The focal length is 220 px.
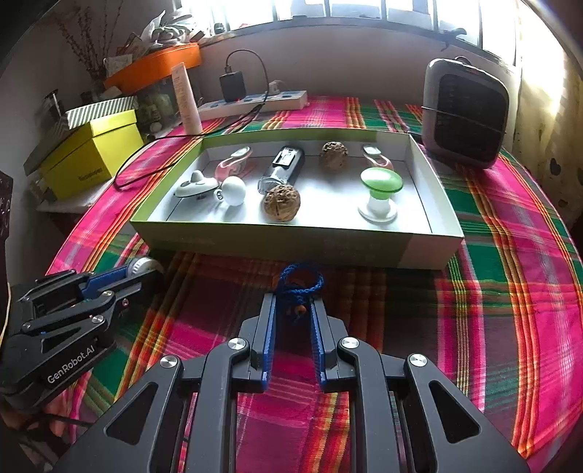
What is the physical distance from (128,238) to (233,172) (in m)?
0.13

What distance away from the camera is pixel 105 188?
11.49 inches

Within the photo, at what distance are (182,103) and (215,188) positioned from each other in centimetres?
24.1

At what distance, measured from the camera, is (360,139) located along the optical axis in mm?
207

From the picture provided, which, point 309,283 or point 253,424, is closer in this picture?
point 253,424

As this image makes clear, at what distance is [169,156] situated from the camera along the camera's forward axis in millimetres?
307

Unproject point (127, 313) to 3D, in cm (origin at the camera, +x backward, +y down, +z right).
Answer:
(-13.6, 5.5, -12.8)

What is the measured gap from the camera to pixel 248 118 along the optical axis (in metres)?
0.37

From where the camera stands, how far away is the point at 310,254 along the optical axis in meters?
0.14

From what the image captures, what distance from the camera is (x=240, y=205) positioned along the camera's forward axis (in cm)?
19.5

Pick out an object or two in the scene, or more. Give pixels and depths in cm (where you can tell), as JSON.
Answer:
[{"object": "box", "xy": [292, 244], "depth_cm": 13.2}, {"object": "white knob", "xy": [233, 189], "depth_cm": 18.0}, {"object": "dark heater", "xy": [464, 113]}, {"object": "small orange bead", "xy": [300, 310], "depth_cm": 11.7}, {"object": "green-topped knob", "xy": [380, 182], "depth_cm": 14.7}]

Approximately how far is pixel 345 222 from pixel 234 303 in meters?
0.10

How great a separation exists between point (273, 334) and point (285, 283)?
36mm

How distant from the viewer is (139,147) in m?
0.39

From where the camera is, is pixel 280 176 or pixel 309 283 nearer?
pixel 309 283

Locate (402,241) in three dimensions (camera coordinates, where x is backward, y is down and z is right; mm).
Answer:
(-113, -1, 62)

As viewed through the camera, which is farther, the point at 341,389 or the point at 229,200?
the point at 229,200

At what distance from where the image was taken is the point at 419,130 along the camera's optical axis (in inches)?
11.31
